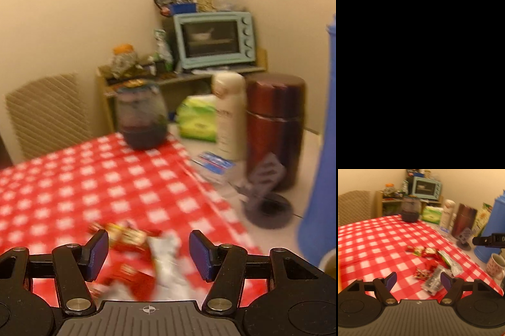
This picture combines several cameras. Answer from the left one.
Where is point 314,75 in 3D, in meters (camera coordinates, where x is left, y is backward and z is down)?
(-0.661, -0.869, -0.415)

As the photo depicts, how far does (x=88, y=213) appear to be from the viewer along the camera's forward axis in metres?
0.44

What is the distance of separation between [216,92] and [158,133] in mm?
197

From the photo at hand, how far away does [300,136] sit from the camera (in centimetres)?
37.2

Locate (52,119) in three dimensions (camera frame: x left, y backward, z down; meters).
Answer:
(0.617, -1.179, -0.268)

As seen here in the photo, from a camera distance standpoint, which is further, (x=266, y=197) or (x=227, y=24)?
(x=227, y=24)

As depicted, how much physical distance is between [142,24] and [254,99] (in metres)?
1.22

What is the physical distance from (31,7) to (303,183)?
157.8 centimetres

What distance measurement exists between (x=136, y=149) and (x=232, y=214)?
0.34 meters

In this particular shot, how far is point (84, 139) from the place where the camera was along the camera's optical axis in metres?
1.27

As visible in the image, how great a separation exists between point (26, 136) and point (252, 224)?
1238 millimetres

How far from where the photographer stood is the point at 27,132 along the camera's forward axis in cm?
115.0

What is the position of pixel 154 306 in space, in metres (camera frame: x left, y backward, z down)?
(0.003, -0.055, 0.036)

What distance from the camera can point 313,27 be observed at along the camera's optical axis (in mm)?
752

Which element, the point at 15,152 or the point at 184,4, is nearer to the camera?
the point at 184,4

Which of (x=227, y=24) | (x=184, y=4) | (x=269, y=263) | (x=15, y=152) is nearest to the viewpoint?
(x=269, y=263)

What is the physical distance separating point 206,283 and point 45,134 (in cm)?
120.5

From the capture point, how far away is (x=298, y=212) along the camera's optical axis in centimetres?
37.1

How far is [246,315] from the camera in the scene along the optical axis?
5.1 centimetres

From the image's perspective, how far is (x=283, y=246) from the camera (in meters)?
0.32

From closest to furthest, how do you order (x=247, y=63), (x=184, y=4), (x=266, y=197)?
1. (x=266, y=197)
2. (x=184, y=4)
3. (x=247, y=63)

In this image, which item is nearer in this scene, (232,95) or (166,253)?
(166,253)

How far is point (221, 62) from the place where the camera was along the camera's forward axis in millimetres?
1212
